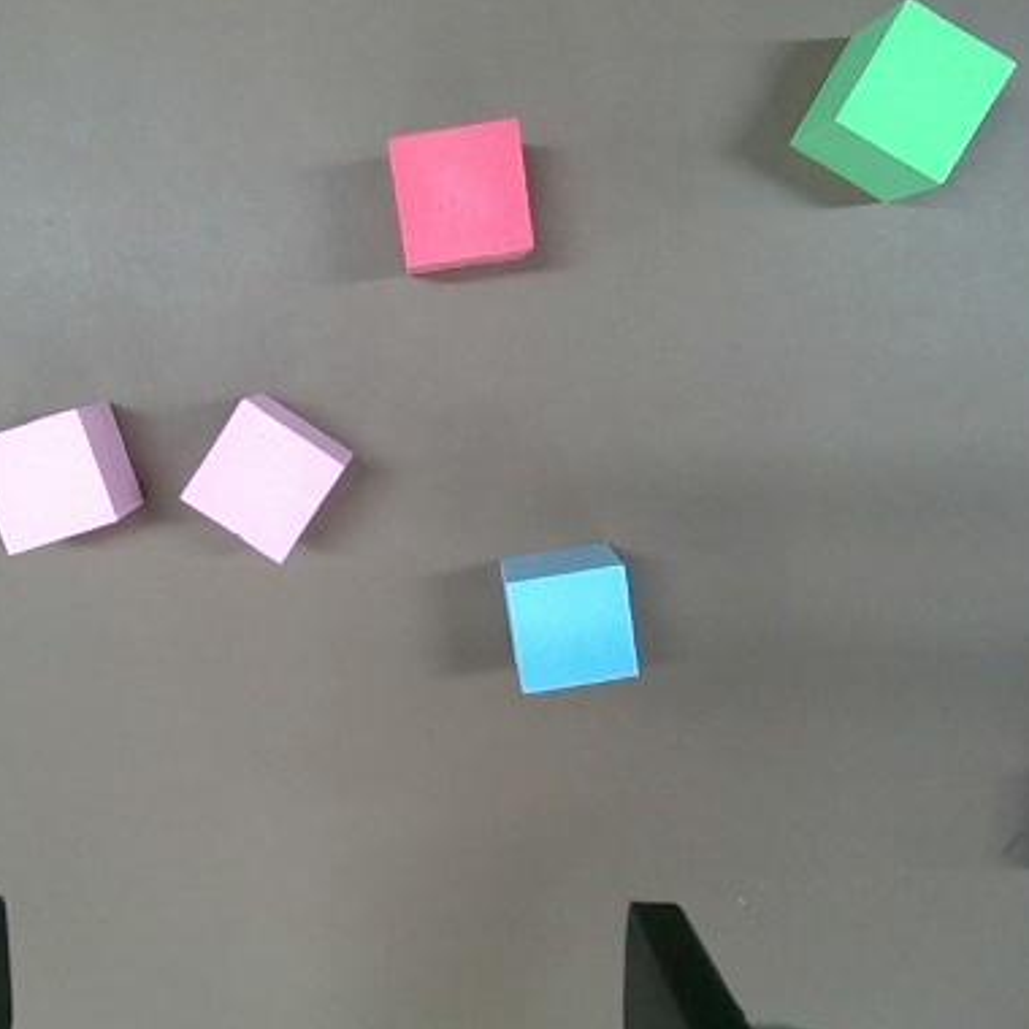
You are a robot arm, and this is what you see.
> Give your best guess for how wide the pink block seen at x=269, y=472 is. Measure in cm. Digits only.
6.0
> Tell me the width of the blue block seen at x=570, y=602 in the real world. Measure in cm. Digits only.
6.1
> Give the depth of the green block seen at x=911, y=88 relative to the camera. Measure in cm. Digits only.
47.6
